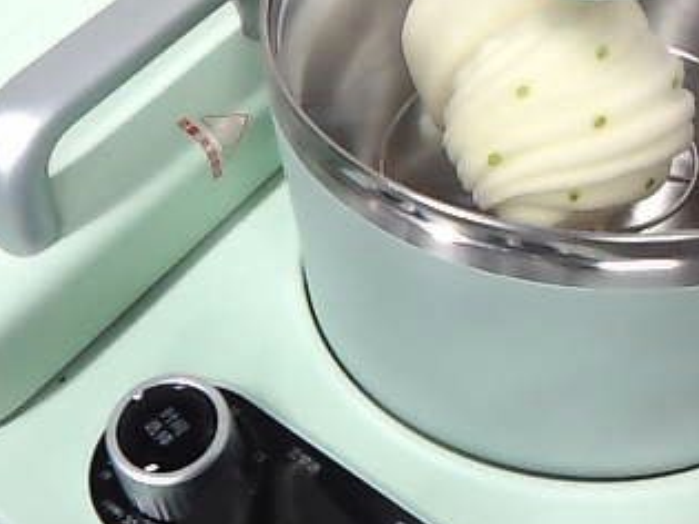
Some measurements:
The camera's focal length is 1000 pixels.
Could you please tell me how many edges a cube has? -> 12 edges
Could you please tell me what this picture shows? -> It shows a pale, twisted bun-like item with green specks inside a shiny metal bowl set into a mint-green appliance with a control knob.
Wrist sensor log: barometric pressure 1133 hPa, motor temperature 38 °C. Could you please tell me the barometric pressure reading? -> The barometric pressure reading is 1133 hPa.
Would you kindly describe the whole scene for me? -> A light green appliance fills most of the view, with a round metal-lined pot holding a pale, folded bun-like item dotted with green. At the lower left is a black control panel with a silver-rimmed knob, and at the upper left is a grey handle. A small triangular sticker with red markings is on the green surface near the handle.
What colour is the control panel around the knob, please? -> Black
At what distance from the camera does the point at (529, 356) appear in mm? -> 221
